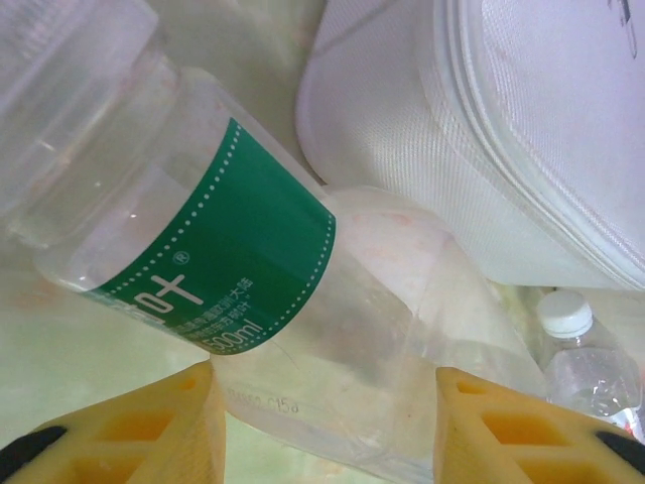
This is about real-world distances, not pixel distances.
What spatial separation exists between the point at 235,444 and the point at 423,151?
137 millimetres

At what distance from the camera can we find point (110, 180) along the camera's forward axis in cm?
6.7

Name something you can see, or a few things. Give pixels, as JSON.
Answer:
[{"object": "clear green-labelled bottle", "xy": [232, 252]}]

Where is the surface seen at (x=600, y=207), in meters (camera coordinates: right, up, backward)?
(0.115, 0.014, -0.163)

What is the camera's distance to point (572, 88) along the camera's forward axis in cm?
15.1

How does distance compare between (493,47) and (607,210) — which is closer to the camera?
(493,47)

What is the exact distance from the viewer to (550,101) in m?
0.140

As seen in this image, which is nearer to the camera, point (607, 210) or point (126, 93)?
point (126, 93)

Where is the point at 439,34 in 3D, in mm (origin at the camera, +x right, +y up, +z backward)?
(35, 62, -118)

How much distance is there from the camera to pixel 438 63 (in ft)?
0.392

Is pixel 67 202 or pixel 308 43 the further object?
pixel 308 43

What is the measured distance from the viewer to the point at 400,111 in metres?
0.136

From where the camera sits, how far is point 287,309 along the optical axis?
8.8 cm

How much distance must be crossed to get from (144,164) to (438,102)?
0.304ft

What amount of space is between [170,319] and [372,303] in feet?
0.163

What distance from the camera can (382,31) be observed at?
140 millimetres

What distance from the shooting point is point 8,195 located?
6.3 cm

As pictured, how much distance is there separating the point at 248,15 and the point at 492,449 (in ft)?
0.604
